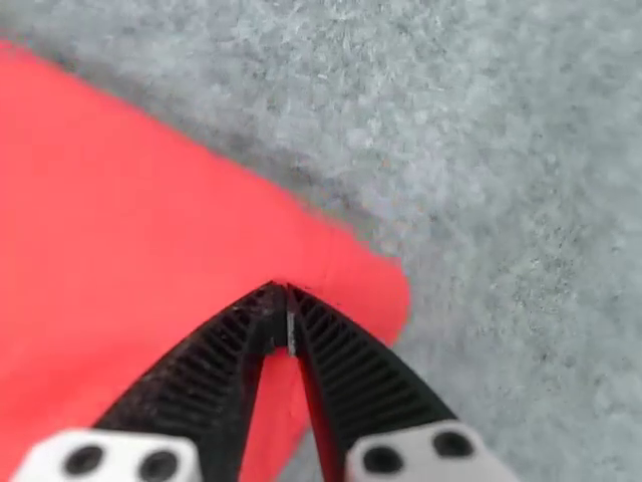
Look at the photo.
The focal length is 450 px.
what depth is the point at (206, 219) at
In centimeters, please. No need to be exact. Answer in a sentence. The point at (206, 219) has a depth from the camera of 14 cm.
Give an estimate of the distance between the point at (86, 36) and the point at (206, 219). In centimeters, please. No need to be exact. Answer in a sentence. A string stretched from the point at (86, 36) to the point at (206, 219) would measure 6 cm.
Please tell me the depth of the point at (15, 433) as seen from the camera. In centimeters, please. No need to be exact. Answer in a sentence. The point at (15, 433) appears at a camera distance of 14 cm.
